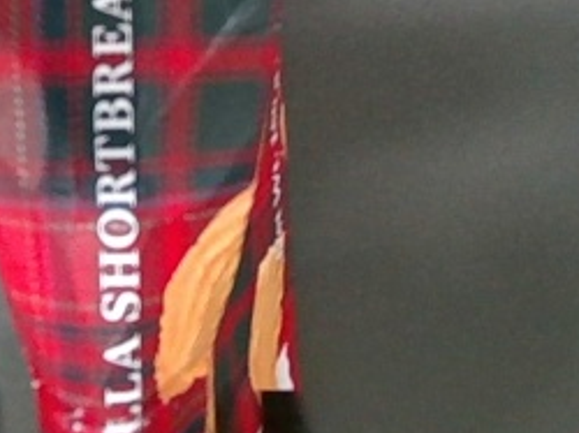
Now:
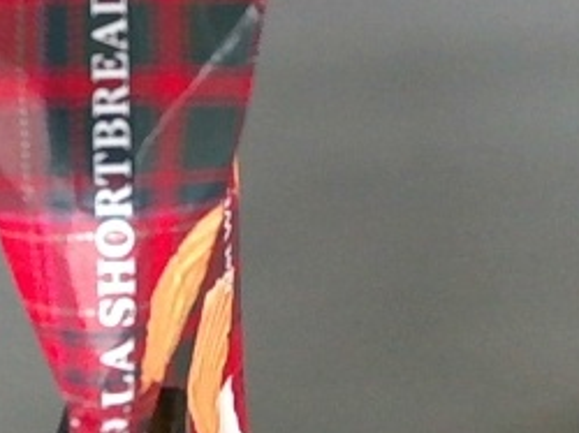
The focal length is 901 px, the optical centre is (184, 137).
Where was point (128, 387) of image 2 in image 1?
moved
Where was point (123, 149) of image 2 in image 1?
moved
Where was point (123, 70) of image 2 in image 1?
moved
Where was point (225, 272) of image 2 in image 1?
moved
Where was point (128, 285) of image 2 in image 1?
moved
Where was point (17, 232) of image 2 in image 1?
moved
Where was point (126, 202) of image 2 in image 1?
moved
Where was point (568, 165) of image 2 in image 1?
out of view
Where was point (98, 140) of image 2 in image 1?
moved
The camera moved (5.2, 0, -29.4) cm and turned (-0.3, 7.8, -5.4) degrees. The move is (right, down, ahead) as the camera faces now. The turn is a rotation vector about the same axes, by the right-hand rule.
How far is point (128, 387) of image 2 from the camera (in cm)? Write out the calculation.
In image 1: it moved, so can't triangulate
Depth ≈ 11.1 cm
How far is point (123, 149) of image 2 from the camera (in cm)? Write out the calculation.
In image 1: it moved, so can't triangulate
Depth ≈ 10.2 cm
